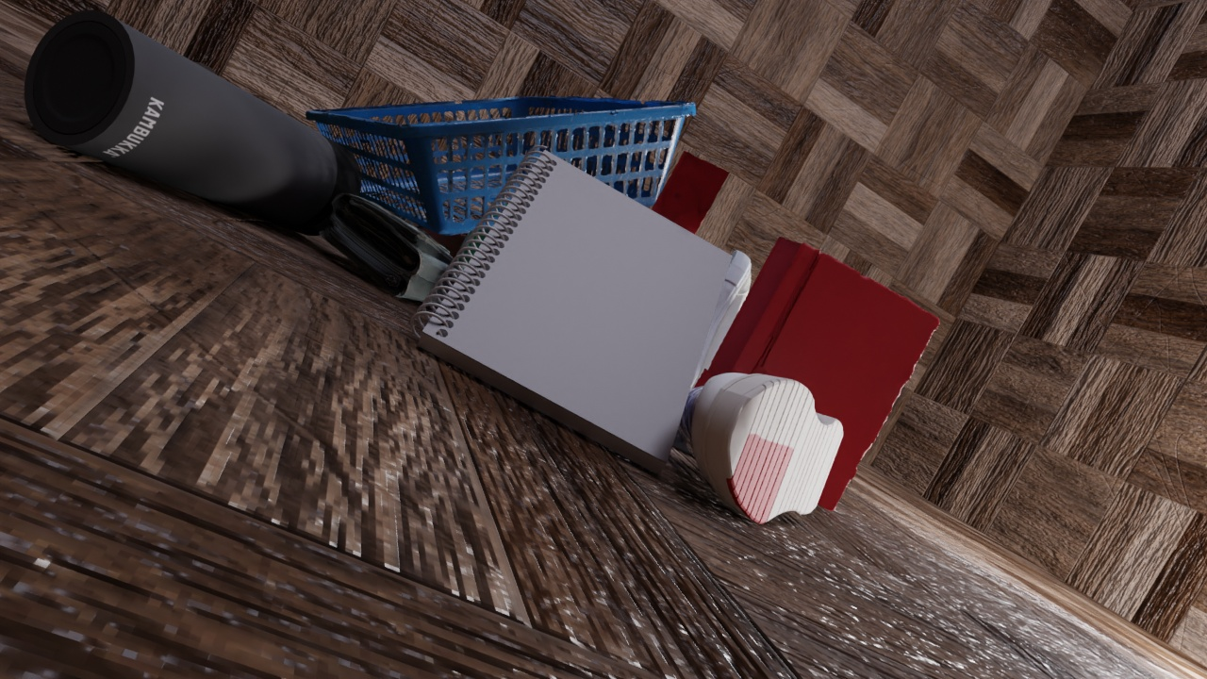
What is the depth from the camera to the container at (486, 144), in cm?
81.1
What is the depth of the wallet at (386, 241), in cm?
72.3
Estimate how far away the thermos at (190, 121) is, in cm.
61.7
